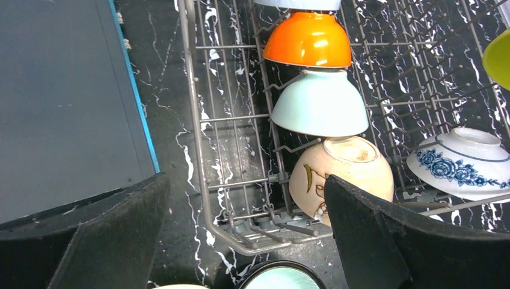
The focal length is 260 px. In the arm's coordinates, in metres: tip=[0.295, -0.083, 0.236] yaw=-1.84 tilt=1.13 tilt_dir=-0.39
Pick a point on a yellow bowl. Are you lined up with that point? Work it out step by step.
Yellow bowl: pixel (496, 53)
Going straight down, the gripper lands at: (209, 196)
Offset right in the image: about 0.256 m
Offset up in the image: about 0.130 m
Image right, in the arm's axes = (cos(yaw), sin(yaw)) = (cos(-1.84), sin(-1.84)) = (-0.266, -0.964)
Image up, in the arm's axes = (-sin(yaw), cos(yaw)) = (0.964, -0.266)
Move = offset right * image right + offset up * image up = 0.256 * (-0.266, -0.964) + 0.130 * (0.964, -0.266) = (0.057, -0.281) m
Target = tip + move = (0.295, -0.083) + (0.057, -0.281) = (0.352, -0.364) m
Length of the move = sqrt(0.057^2 + (-0.281)^2) = 0.287 m
Lined up (within 0.02 m)? 0.287 >= 0.02, so no
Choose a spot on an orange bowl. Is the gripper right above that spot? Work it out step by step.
Orange bowl: pixel (308, 41)
Going straight down, the gripper lands at: (209, 196)
Offset right in the image: about 0.097 m
Offset up in the image: about 0.172 m
Image right, in the arm's axes = (cos(yaw), sin(yaw)) = (cos(-1.84), sin(-1.84)) = (-0.266, -0.964)
Image up, in the arm's axes = (-sin(yaw), cos(yaw)) = (0.964, -0.266)
Move = offset right * image right + offset up * image up = 0.097 * (-0.266, -0.964) + 0.172 * (0.964, -0.266) = (0.140, -0.139) m
Target = tip + move = (0.295, -0.083) + (0.140, -0.139) = (0.435, -0.222) m
Length of the move = sqrt(0.140^2 + (-0.139)^2) = 0.197 m
Lined up (within 0.02 m)? 0.197 >= 0.02, so no
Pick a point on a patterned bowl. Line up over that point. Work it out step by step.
Patterned bowl: pixel (462, 165)
Going straight down, the gripper lands at: (209, 196)
Offset right in the image: about 0.274 m
Offset up in the image: about 0.031 m
Image right, in the arm's axes = (cos(yaw), sin(yaw)) = (cos(-1.84), sin(-1.84)) = (-0.266, -0.964)
Image up, in the arm's axes = (-sin(yaw), cos(yaw)) = (0.964, -0.266)
Move = offset right * image right + offset up * image up = 0.274 * (-0.266, -0.964) + 0.031 * (0.964, -0.266) = (-0.043, -0.272) m
Target = tip + move = (0.295, -0.083) + (-0.043, -0.272) = (0.252, -0.355) m
Length of the move = sqrt((-0.043)^2 + (-0.272)^2) = 0.275 m
Lined up before moving (within 0.02 m)? 0.275 >= 0.02, so no
